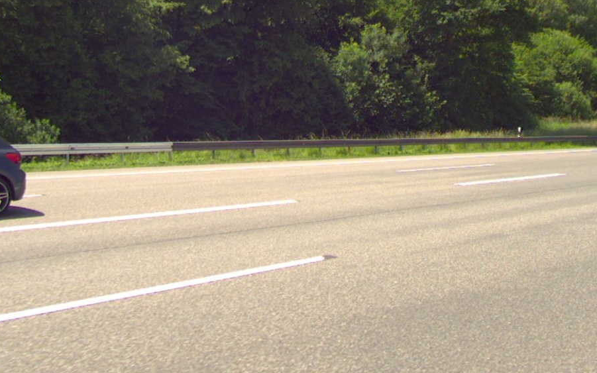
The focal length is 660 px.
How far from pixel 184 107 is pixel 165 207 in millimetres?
28124

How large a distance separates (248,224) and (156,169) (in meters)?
10.7

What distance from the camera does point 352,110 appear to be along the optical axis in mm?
47369

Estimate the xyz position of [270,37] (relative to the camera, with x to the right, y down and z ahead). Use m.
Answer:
(-1.80, -9.29, 42.12)

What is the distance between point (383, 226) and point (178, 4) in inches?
1149

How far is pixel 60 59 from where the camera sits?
29.5 metres

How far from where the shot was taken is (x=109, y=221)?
9.52 m

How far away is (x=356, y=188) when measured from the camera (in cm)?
1500

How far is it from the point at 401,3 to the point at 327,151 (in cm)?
2835

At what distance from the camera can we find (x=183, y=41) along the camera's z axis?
35.2 metres

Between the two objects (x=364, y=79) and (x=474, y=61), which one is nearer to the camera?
(x=364, y=79)

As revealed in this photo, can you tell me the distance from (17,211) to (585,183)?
13855 mm

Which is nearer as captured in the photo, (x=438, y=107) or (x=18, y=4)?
(x=18, y=4)

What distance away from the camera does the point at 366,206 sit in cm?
1194

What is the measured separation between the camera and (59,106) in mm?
30112

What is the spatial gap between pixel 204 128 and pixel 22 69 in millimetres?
11691

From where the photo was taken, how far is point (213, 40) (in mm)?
37414

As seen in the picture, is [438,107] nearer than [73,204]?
No

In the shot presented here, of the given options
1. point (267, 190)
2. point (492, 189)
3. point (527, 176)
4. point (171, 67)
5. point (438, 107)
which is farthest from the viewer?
point (438, 107)

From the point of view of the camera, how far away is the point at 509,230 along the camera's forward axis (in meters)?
9.58

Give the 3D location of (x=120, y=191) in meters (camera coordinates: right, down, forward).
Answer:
(-3.71, 0.12, 13.48)

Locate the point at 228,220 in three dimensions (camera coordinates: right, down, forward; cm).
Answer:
(-104, 48, 978)

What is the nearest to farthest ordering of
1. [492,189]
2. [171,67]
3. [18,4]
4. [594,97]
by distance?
1. [492,189]
2. [18,4]
3. [171,67]
4. [594,97]
